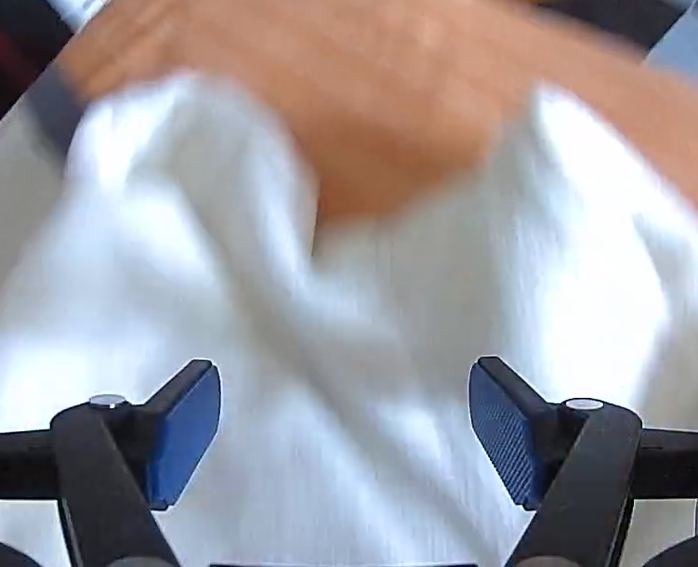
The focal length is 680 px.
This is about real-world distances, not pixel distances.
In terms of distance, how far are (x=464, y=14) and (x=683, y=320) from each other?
19.0 centimetres

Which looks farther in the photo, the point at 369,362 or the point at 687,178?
the point at 687,178

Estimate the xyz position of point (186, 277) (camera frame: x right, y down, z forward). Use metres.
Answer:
(-0.052, -0.002, 0.218)

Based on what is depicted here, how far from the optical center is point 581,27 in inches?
30.85

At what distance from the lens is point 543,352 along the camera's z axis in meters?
0.166

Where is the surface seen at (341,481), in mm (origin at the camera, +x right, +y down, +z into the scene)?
(-2, 53, 181)

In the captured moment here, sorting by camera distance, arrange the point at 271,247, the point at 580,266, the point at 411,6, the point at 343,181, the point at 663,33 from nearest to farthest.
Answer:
the point at 580,266
the point at 271,247
the point at 343,181
the point at 411,6
the point at 663,33

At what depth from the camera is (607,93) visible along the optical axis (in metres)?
0.256

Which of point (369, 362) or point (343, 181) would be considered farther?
point (343, 181)

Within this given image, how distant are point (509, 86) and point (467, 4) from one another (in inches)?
2.65

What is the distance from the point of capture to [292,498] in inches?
7.26

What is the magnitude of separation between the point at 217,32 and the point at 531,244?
216 mm

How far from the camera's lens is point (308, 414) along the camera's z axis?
19.3 centimetres

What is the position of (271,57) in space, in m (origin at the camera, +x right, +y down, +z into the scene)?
(-0.034, -0.100, 0.296)

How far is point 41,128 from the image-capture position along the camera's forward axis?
0.337 meters

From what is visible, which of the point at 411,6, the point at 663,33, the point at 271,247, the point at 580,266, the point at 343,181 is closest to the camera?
the point at 580,266

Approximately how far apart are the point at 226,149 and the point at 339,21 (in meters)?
0.109

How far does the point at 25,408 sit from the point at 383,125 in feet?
0.537

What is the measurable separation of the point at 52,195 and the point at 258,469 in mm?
191

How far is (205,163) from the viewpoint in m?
0.228

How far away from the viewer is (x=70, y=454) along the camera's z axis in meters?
0.084

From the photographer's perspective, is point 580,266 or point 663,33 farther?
point 663,33

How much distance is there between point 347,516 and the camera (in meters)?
0.177
